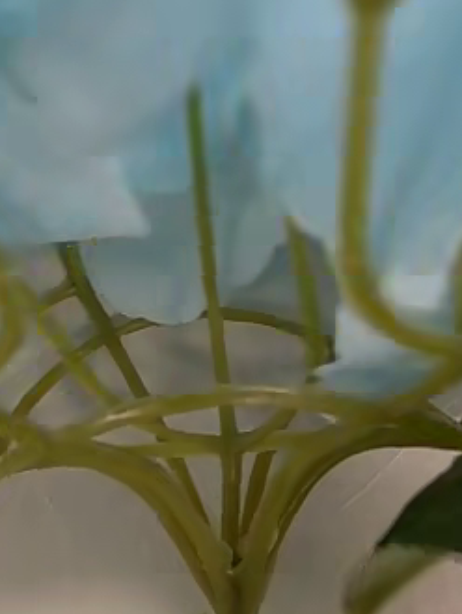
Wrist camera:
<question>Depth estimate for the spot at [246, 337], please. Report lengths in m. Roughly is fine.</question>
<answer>The z-distance from the camera to the spot at [246, 337] is 0.10 metres.</answer>
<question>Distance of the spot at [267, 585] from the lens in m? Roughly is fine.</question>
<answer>The z-distance from the camera to the spot at [267, 585] is 0.10 metres.</answer>
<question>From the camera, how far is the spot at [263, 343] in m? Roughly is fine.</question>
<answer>The range from the camera to the spot at [263, 343] is 0.10 metres.</answer>
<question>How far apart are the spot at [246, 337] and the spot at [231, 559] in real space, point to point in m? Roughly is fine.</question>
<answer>The estimated distance from the spot at [231, 559] to the spot at [246, 337] is 0.03 metres.</answer>
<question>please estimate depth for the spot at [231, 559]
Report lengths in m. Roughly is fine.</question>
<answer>Measured from the camera, the spot at [231, 559] is 0.10 metres away.</answer>
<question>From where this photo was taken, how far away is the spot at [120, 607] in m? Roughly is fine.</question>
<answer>The spot at [120, 607] sits 0.10 metres from the camera.</answer>
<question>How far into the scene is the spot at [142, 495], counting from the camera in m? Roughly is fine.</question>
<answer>Relative to the camera, the spot at [142, 495] sits at a depth of 0.10 metres.</answer>
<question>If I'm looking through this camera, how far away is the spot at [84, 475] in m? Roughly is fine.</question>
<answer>The distance from the camera to the spot at [84, 475] comes out to 0.10 metres.</answer>
